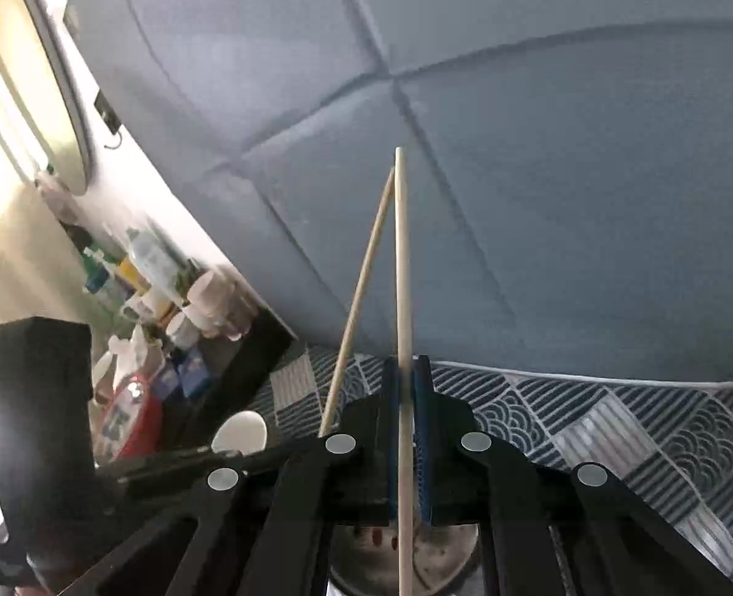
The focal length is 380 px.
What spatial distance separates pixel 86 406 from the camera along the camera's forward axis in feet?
0.492

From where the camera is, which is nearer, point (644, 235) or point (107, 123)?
point (644, 235)

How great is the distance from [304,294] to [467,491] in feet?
1.359

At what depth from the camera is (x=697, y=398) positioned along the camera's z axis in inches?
9.47

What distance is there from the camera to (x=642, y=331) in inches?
9.28

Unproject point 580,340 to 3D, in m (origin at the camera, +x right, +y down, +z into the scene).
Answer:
(0.179, 0.038, 0.282)

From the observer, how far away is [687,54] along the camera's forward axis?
3.62 inches

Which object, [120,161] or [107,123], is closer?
[107,123]

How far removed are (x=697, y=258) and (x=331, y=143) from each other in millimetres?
255

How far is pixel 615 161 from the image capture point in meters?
0.155

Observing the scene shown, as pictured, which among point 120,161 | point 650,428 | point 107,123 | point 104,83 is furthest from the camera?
point 120,161

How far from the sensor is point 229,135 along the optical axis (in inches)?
11.73

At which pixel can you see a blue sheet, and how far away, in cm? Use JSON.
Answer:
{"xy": [583, 143], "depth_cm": 15.8}

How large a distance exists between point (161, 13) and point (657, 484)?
572 millimetres

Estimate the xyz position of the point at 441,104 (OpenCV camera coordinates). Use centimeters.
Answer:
(4.0, -10.6, 18.5)

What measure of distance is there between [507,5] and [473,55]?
3.3cm

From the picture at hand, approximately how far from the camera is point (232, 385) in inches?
21.47

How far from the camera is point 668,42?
94 millimetres
